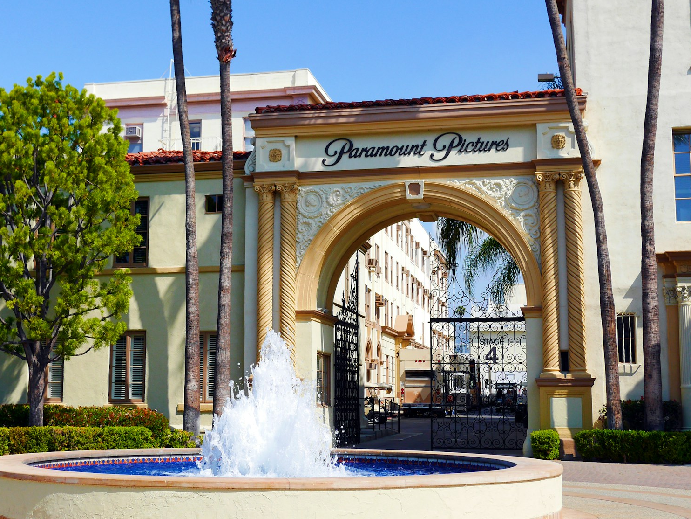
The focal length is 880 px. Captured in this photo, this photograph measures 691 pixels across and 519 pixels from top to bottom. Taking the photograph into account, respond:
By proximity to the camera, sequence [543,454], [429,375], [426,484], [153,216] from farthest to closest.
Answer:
[429,375], [153,216], [543,454], [426,484]

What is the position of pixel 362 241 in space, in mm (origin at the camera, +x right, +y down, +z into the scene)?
(444, -493, 23914)

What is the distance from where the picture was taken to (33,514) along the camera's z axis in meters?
8.94

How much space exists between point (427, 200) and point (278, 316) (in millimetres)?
4602

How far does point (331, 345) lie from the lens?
23.6m

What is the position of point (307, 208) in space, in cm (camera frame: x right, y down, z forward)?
(-94, -127, 2188)

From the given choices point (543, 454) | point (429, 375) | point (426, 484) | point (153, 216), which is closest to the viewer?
point (426, 484)

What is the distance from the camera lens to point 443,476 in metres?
8.93

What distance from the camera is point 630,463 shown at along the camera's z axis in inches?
714

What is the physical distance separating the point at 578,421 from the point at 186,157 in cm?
1068

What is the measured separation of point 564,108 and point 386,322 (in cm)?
3373

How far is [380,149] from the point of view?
21.6 m

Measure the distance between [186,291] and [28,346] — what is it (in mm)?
3876

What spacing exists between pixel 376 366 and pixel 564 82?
3215 cm

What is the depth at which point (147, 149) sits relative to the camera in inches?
2025

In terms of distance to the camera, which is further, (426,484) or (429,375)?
(429,375)

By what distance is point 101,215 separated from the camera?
20.9m

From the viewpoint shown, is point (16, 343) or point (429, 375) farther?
point (429, 375)

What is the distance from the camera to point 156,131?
5230 centimetres

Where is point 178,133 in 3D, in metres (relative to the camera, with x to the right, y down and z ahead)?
(-9.97, -7.49, 52.16)

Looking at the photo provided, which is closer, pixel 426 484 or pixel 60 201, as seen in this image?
pixel 426 484

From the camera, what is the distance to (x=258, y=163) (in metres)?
22.0

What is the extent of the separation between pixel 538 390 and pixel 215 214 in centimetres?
919
